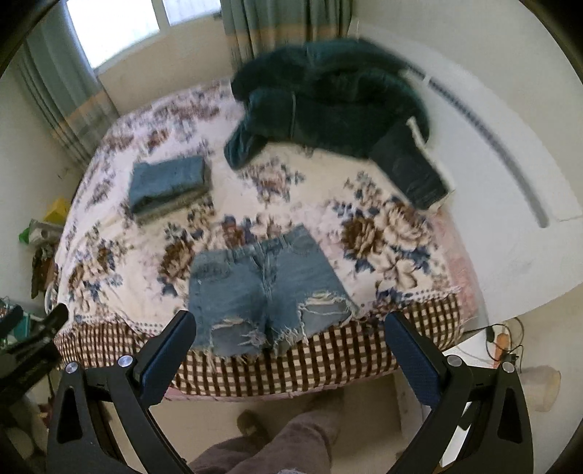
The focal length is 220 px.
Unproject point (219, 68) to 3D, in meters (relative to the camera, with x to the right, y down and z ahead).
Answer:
(-0.578, -1.454, 1.313)

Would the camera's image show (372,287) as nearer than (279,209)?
Yes

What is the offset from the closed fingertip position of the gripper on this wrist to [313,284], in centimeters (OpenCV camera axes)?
(6.2, 6.5, 49.0)

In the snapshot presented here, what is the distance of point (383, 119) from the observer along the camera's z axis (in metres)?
0.738

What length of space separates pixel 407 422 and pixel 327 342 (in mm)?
764

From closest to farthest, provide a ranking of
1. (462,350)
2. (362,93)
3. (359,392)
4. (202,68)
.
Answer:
(462,350) → (362,93) → (359,392) → (202,68)

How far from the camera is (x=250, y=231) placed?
72.9cm

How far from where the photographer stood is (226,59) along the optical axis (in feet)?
4.131

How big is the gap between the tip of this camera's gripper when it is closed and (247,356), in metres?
0.504

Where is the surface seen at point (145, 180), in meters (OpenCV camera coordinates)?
(-0.552, -0.256, 0.698)

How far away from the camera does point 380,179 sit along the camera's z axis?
0.809m

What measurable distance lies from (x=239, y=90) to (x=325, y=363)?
3.519ft

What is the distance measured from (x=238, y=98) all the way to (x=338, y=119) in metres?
0.471

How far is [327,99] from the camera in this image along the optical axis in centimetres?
75.1

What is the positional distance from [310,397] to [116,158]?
5.740 feet

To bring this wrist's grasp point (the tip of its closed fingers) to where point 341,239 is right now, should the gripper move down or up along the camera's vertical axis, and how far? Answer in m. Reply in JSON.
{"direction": "up", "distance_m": 0.064}

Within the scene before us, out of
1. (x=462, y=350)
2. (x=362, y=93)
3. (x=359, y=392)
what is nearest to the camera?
(x=462, y=350)

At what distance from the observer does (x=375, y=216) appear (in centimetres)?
73.3

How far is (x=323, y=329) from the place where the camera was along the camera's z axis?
0.568 metres

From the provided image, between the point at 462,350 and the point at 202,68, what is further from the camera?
the point at 202,68

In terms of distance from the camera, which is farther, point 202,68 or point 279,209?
point 202,68

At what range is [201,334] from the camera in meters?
0.572

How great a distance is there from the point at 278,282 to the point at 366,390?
0.786 metres

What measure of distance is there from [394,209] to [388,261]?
0.214m

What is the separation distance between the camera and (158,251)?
705 millimetres

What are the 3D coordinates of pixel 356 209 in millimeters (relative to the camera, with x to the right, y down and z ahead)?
(228, -132, 747)

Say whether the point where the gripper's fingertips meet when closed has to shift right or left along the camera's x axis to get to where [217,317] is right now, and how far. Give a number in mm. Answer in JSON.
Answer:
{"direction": "left", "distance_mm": 209}
